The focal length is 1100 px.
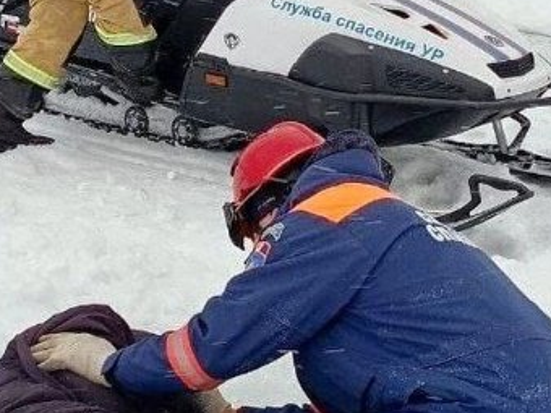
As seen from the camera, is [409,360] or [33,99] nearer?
[409,360]

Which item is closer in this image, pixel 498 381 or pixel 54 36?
pixel 498 381

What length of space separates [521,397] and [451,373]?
130 mm

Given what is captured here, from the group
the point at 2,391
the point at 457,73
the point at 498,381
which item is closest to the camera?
the point at 498,381

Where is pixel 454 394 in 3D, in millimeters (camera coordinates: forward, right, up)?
(2076, 329, -348)

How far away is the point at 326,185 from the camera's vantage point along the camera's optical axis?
2.22m

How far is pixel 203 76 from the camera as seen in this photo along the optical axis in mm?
4293

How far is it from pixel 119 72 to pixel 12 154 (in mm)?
554

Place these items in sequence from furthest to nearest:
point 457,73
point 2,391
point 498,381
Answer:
point 457,73
point 2,391
point 498,381

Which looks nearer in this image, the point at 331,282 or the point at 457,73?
the point at 331,282

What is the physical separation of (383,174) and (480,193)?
1919 millimetres

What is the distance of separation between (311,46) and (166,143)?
0.92 m

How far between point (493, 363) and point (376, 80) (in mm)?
2065

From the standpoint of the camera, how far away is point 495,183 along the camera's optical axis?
3.90 meters

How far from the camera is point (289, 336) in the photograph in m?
2.21

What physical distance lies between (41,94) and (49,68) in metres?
0.12

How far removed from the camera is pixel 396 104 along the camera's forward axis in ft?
13.3

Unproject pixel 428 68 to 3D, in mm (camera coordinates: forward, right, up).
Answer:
(3973, 535, 484)

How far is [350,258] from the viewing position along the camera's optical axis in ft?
6.97

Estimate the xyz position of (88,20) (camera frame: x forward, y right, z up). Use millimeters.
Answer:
(4520, -771, 770)

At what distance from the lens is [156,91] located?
453cm

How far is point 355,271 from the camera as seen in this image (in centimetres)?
213

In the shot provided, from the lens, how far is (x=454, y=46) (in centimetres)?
401
